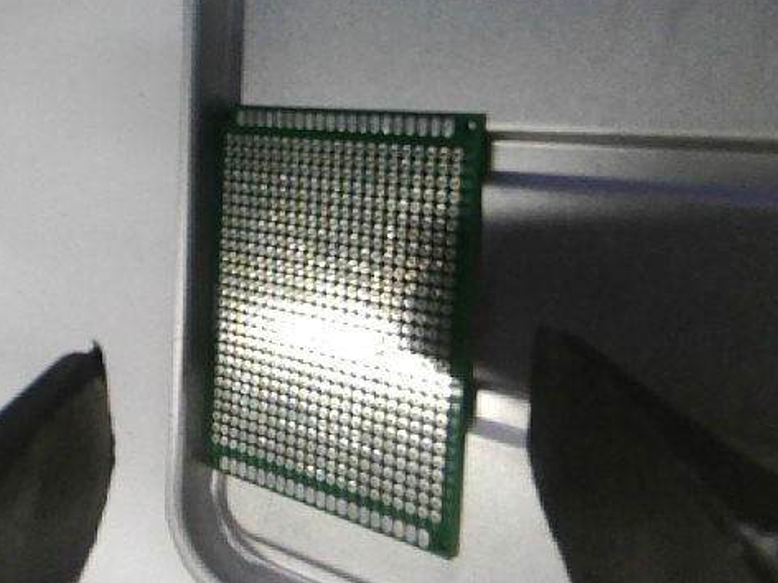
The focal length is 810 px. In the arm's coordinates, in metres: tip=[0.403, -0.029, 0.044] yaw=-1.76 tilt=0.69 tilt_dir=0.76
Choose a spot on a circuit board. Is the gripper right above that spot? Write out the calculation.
Circuit board: pixel (350, 221)
Spot straight below the gripper: (435, 359)
Offset right in the picture ≈ -0.017 m
Offset up in the picture ≈ 0.024 m
Picture right, in the arm's axes = (cos(yaw), sin(yaw)) = (cos(-1.76), sin(-1.76)) = (-0.188, -0.982)
Picture up, in the arm's axes = (-sin(yaw), cos(yaw)) = (0.982, -0.188)
Move = offset right × picture right + offset up × picture up = -0.017 × (-0.188, -0.982) + 0.024 × (0.982, -0.188) = (0.027, 0.012) m
New position = tip + move = (0.403, -0.029) + (0.027, 0.012) = (0.430, -0.017) m
Length of the move = √(0.027² + 0.012²) = 0.030 m
Lined up (within 0.02 m)? 0.030 ≥ 0.02, so no
